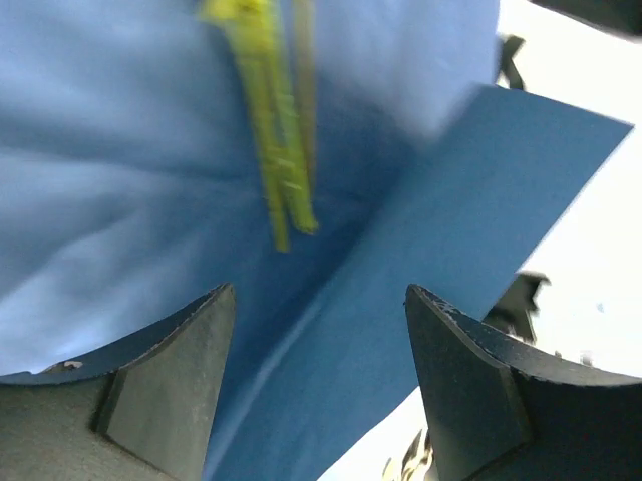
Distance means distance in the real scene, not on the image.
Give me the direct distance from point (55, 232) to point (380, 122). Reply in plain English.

Best guess: 23.1 cm.

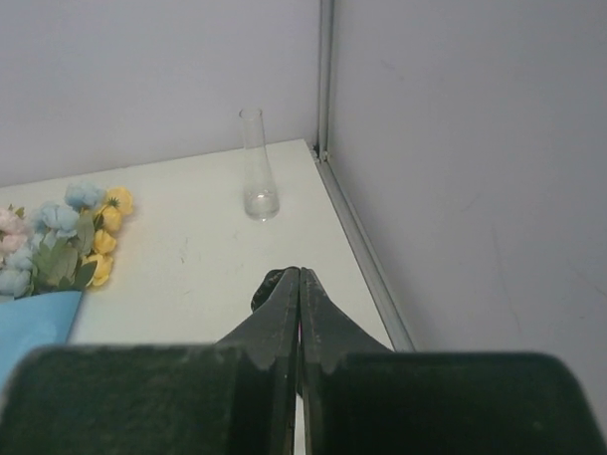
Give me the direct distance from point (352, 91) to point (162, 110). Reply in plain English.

Best guess: 37.3 cm.

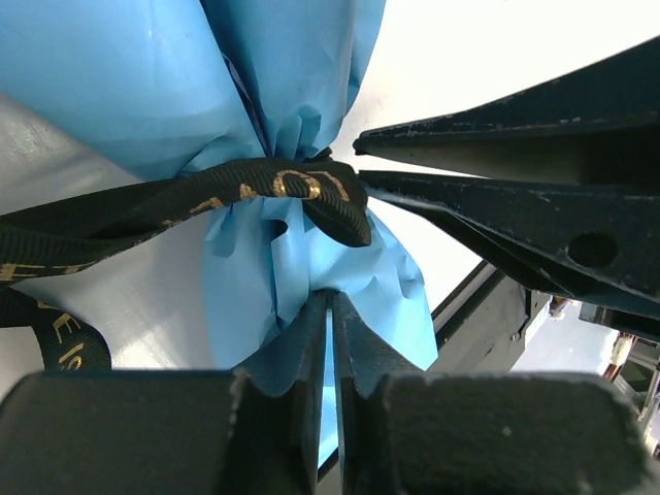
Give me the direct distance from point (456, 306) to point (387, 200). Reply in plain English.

Best guess: 20.6 cm.

